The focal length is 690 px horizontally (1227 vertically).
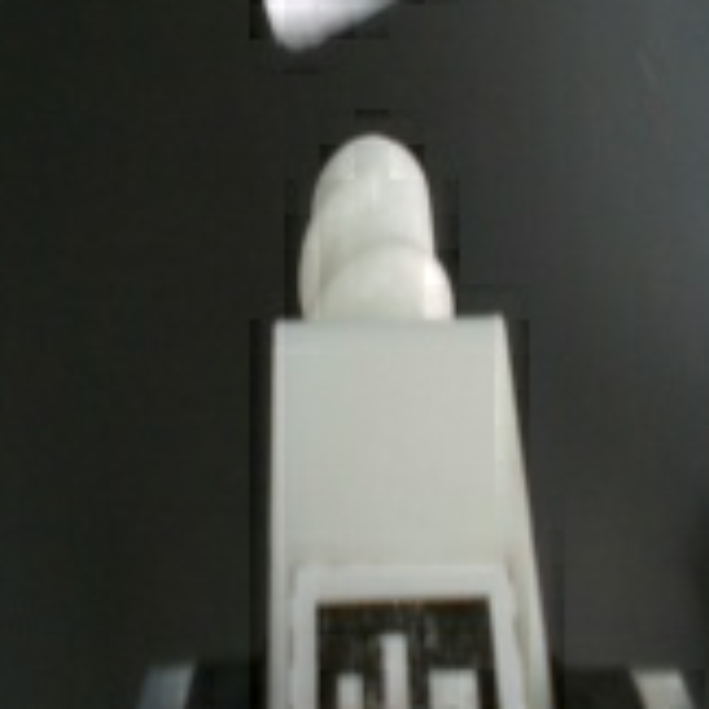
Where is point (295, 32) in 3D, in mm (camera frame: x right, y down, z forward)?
(-18, -54, 207)

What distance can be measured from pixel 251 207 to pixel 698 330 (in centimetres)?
13.9

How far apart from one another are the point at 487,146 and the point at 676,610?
97 millimetres

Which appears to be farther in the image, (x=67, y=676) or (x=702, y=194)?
(x=702, y=194)

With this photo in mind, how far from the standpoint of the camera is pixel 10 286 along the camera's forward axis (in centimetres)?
19.6

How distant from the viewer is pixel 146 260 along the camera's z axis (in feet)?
0.66

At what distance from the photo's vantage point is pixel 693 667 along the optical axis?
0.21 metres

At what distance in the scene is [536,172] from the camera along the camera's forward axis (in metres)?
0.21

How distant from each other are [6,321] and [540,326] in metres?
0.15

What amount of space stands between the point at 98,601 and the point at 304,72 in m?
0.10

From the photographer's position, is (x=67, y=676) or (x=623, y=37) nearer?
(x=67, y=676)

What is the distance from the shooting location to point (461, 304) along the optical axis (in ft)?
0.68

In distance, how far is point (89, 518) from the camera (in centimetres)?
19.7

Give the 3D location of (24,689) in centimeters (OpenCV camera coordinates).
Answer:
(-9.2, 5.2, 19.4)

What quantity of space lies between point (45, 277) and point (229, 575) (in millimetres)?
70

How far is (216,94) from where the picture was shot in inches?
8.02

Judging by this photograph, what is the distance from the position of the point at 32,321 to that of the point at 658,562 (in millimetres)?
188

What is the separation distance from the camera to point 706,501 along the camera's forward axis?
0.696 feet

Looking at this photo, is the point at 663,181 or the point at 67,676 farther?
the point at 663,181

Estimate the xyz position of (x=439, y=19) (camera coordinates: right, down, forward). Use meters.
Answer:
(0.026, -0.058, 0.211)

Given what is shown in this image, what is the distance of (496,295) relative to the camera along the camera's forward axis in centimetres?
20.9
